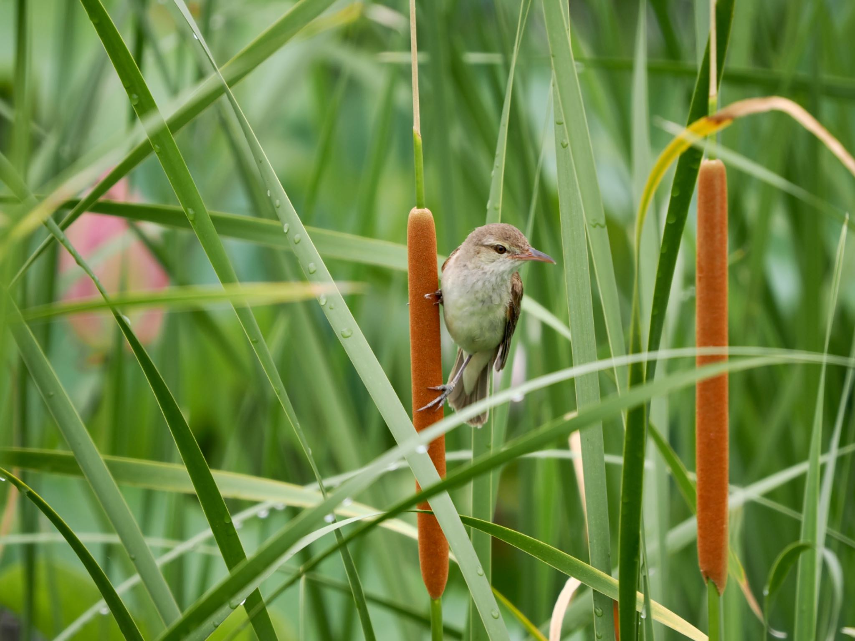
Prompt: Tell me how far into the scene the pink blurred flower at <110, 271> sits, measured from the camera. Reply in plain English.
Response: The range from the camera to the pink blurred flower at <110, 271> is 1348 millimeters.

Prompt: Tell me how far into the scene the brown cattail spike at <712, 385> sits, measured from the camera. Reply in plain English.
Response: The range from the camera to the brown cattail spike at <712, 385> is 667 millimeters.

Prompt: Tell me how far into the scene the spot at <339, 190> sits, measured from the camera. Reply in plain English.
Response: The range from the camera to the spot at <339, 190> is 1576 millimeters.

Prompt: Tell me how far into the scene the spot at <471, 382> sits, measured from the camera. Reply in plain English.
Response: The range from the camera to the spot at <471, 382> is 1025 millimeters.

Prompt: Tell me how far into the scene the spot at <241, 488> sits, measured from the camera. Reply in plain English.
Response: The range from the camera to the spot at <241, 488> is 752 millimeters.

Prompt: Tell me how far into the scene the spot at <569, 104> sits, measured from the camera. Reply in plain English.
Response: The range from the camera to the spot at <569, 104> is 670 millimeters.

